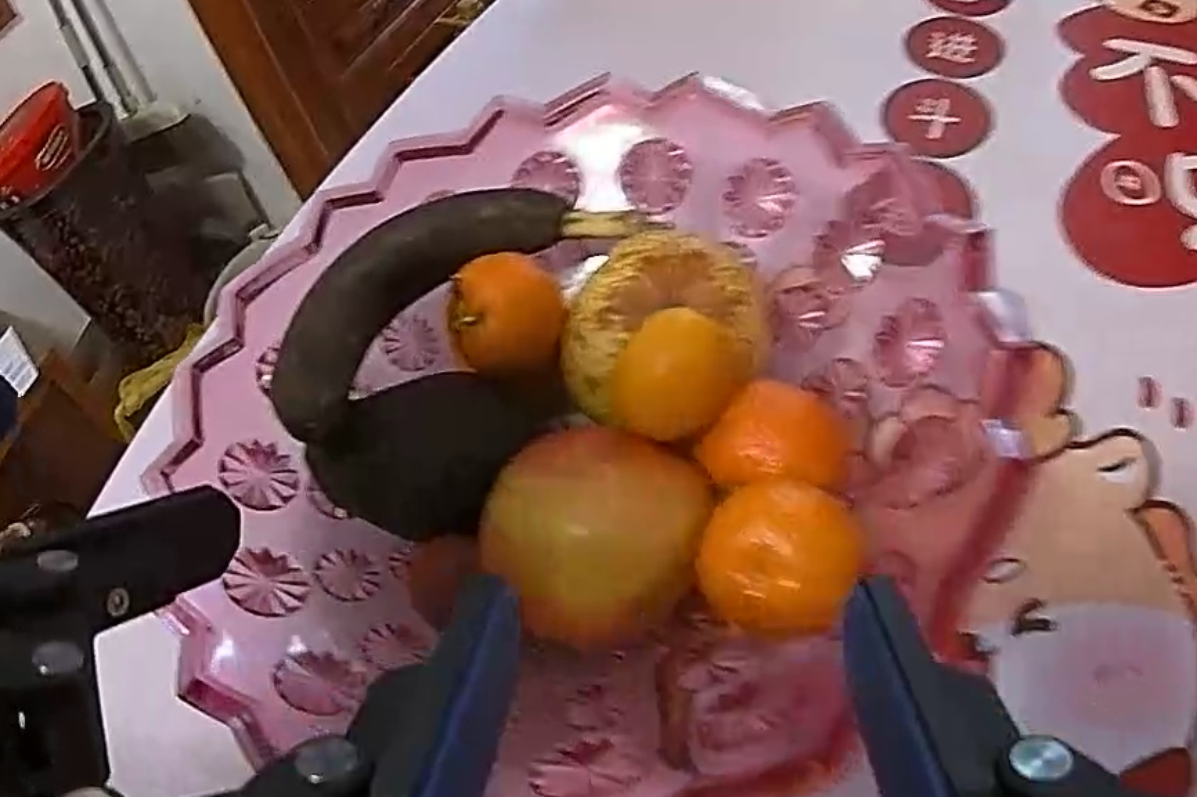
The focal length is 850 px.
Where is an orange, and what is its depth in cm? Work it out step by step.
Position in the image: (781, 550)
Endpoints: (755, 633), (804, 484)
Apparent size = sqrt((804 - 755)^2 + (633 - 484)^2) = 157 px
True size: about 3.9 cm
Depth = focal length * true size / apparent size = 850 * 3.9 / 157 = 21.1 cm
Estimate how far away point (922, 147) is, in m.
0.375
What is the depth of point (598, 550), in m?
0.210
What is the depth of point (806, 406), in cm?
23.5
